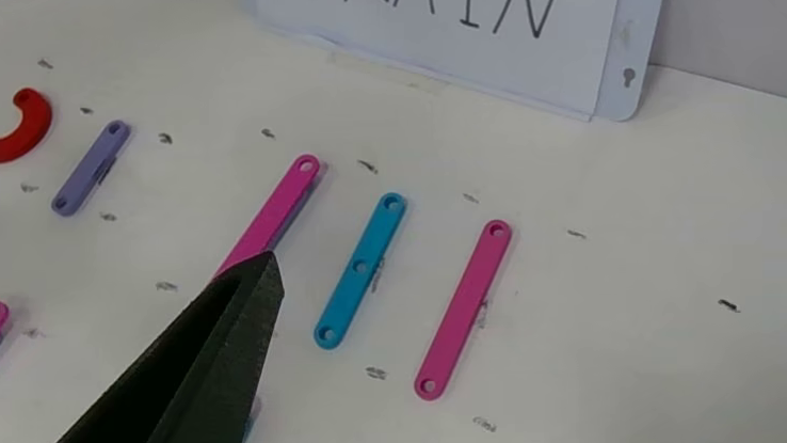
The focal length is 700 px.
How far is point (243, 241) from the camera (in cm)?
48.1
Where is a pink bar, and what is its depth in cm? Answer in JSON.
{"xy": [477, 278], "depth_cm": 45.0}
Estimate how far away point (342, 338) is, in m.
0.448
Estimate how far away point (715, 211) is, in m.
0.456
